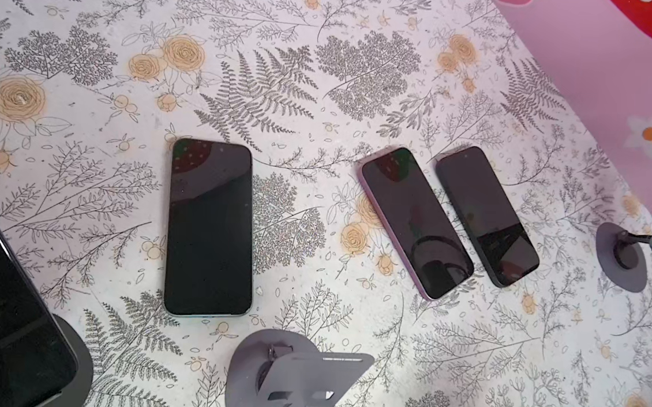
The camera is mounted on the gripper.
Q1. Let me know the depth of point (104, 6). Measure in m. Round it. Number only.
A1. 0.36

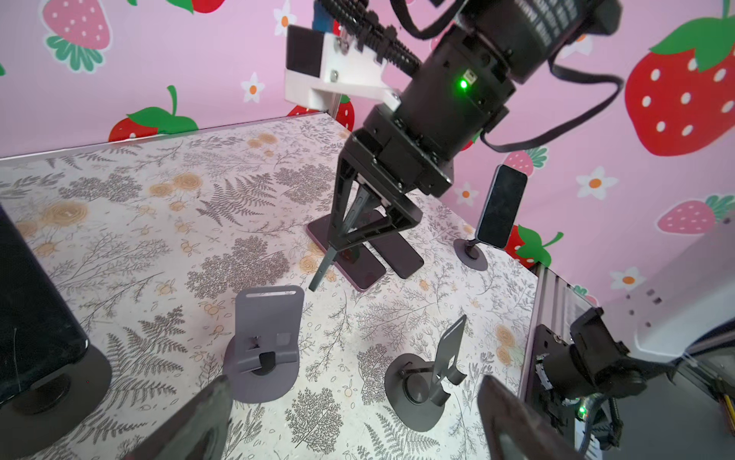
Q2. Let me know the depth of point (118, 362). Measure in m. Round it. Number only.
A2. 0.25

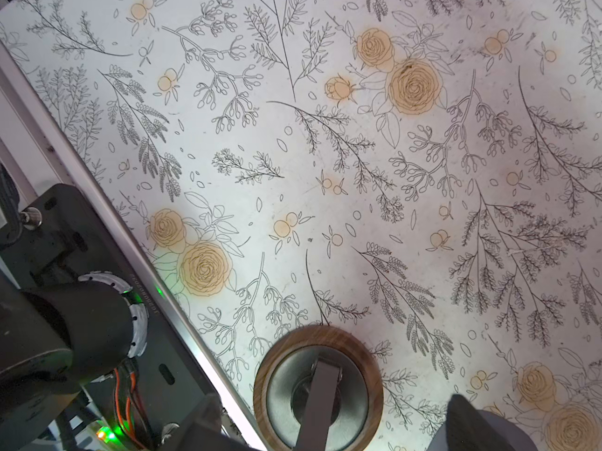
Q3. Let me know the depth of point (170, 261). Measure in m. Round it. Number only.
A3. 0.25

